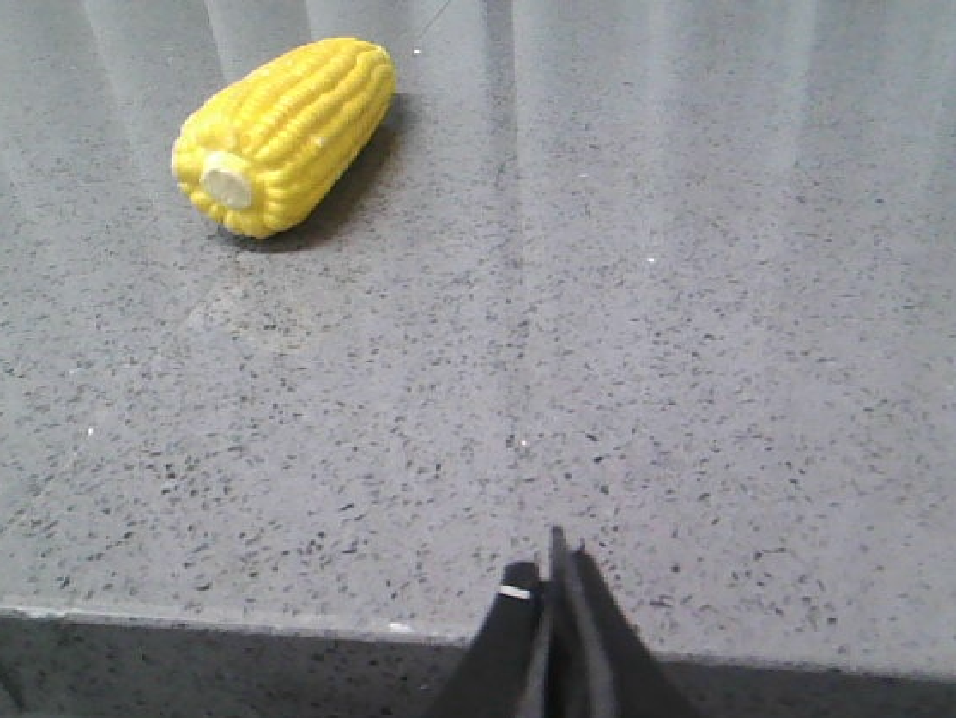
<question>What is the depth gap between the gripper fingertips and the corn, along the approach direction only in centimetres?</question>
<answer>about 20.2 cm</answer>
<question>how far sideways is the corn from the tool tip
Measure in centimetres.</question>
<answer>left by 9.5 cm</answer>
<question>up or down in the picture so the gripper points at the corn</question>
<answer>up</answer>
